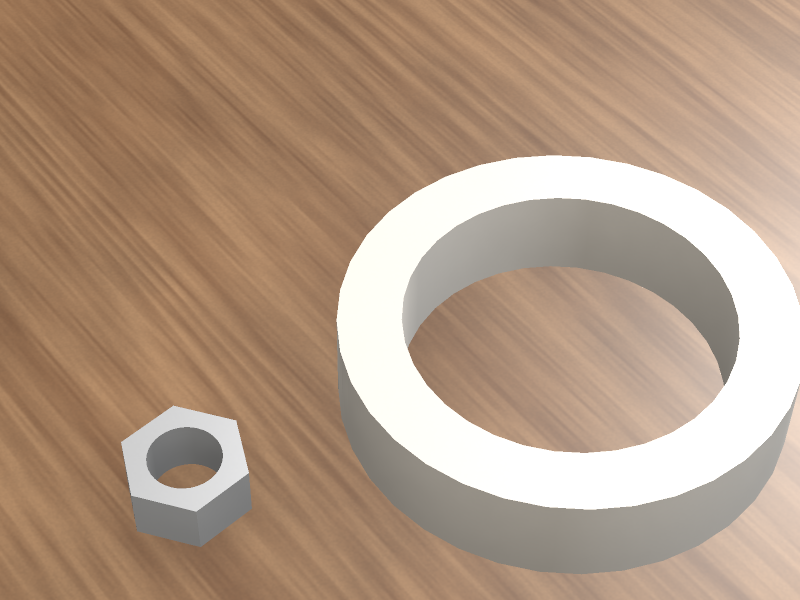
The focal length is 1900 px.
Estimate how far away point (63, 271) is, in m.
0.47
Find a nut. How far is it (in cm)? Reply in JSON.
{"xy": [183, 447], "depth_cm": 42.4}
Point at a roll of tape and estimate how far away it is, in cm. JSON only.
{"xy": [556, 489], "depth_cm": 39.5}
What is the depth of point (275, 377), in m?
0.45
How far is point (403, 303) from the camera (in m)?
0.43
